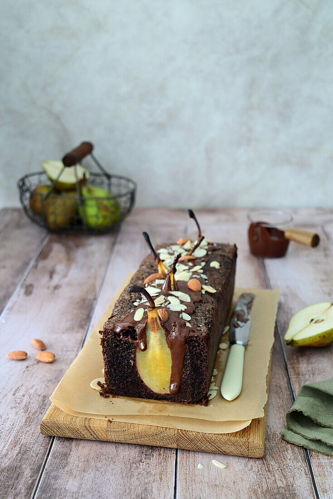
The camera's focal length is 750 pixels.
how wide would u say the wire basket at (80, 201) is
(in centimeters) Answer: about 19.3 centimeters
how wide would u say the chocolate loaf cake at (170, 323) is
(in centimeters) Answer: about 11.2 centimeters
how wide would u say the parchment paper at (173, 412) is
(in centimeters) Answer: about 22.7 centimeters
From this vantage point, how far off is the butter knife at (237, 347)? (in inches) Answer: about 33.7 inches
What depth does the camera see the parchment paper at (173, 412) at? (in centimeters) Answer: about 76.5 centimeters
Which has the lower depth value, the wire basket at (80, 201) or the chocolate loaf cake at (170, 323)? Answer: the chocolate loaf cake
